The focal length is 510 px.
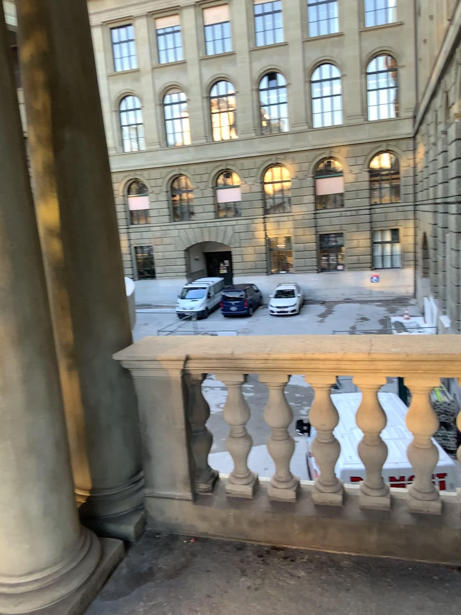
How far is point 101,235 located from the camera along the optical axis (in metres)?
2.61

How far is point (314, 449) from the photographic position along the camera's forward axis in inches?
99.3

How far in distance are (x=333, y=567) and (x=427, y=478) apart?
60 cm

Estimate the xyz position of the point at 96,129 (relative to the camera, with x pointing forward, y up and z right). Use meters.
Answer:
(2.58, 0.87, -0.68)

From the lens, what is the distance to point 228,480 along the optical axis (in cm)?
266

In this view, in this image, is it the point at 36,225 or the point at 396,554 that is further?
the point at 396,554

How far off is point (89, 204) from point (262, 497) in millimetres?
1727

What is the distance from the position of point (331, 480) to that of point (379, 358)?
28.1 inches

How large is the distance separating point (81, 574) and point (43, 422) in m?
0.71

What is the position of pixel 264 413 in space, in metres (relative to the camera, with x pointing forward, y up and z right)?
(2.55, -0.56, 0.17)

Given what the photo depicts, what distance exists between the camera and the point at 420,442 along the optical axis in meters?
2.35

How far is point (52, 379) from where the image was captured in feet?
7.02

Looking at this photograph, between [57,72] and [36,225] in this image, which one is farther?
[57,72]

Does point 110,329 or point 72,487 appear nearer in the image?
point 72,487

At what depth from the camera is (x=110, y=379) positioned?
2.70 metres

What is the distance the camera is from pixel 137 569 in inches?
95.0

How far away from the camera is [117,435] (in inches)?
109

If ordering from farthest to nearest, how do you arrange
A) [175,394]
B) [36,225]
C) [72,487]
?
[175,394]
[72,487]
[36,225]

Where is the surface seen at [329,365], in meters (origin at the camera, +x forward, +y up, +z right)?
(2.33, -0.29, 0.45)

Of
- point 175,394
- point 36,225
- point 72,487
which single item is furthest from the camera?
point 175,394

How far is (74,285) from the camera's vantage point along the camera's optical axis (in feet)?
8.55

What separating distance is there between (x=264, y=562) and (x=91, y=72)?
8.28ft

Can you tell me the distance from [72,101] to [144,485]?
206 centimetres
